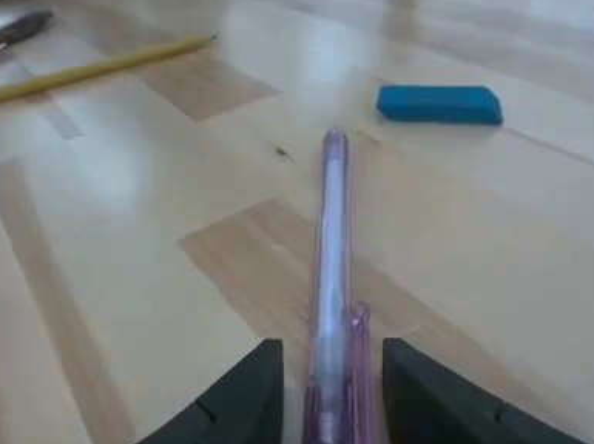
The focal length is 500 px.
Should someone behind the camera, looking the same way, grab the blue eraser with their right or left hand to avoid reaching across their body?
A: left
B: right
B: right

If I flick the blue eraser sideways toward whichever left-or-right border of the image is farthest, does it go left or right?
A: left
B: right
A: left

